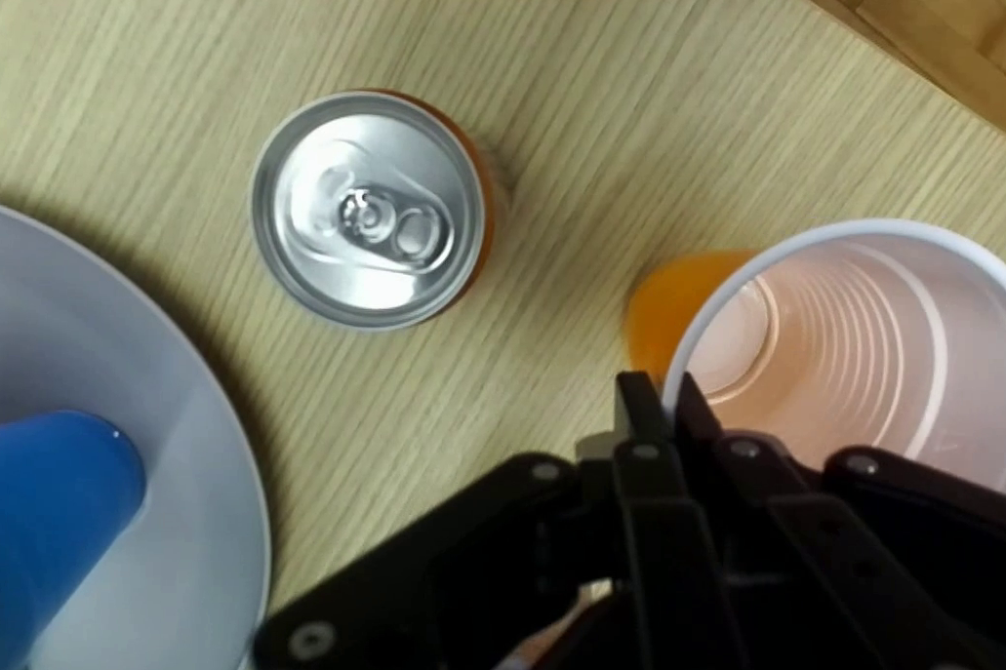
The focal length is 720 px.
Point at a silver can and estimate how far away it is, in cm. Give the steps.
Position in the image: (375, 186)
Edge pixels: (255, 170), (487, 248)
Size in the image = sqrt((487 - 255)^2 + (248 - 170)^2) = 245 px
Actual size ≈ 5.5 cm
Distance from the camera = focal length * actual size / size in the image = 720 * 5.5 / 245 = 16.2 cm
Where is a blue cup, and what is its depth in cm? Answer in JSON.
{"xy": [19, 498], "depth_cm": 21.6}
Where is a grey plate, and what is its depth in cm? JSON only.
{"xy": [32, 335], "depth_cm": 27.6}
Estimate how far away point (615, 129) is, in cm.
25.6
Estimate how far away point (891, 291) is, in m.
0.198
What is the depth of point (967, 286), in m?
0.167
